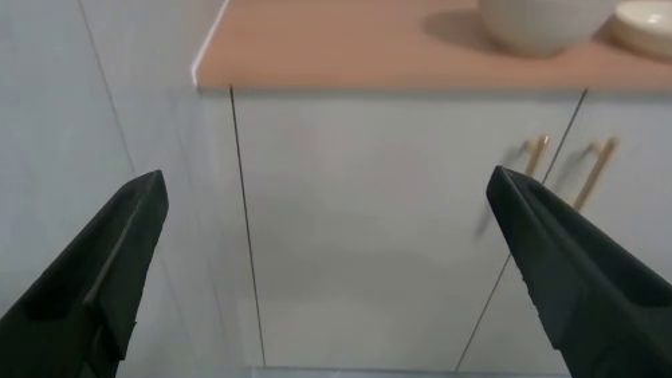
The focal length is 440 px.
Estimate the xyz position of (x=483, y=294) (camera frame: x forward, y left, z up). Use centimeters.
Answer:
(65.4, -21.4, -15.5)

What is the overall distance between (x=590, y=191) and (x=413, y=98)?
0.246 metres

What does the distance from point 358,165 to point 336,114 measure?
0.230ft

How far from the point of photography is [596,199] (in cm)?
54.5

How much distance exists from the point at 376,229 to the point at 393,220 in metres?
0.026

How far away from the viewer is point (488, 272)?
621mm

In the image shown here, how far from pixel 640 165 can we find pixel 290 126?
0.393 m

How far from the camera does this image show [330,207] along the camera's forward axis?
21.14 inches

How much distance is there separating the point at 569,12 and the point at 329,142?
0.266 m

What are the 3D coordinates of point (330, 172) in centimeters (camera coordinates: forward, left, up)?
(50.2, 0.8, 1.9)

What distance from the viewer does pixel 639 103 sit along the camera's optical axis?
1.520 feet

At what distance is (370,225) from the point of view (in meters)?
0.558

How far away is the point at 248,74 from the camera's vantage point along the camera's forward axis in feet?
1.397

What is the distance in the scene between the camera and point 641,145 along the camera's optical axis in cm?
49.6

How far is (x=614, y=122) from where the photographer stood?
1.562 ft

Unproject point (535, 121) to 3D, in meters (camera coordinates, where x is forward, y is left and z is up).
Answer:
(0.472, -0.205, 0.070)

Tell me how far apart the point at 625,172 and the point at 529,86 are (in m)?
0.177

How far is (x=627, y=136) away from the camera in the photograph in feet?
1.600
